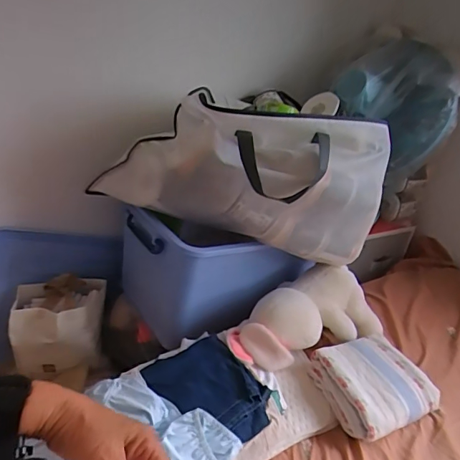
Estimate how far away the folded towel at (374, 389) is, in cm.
92.0
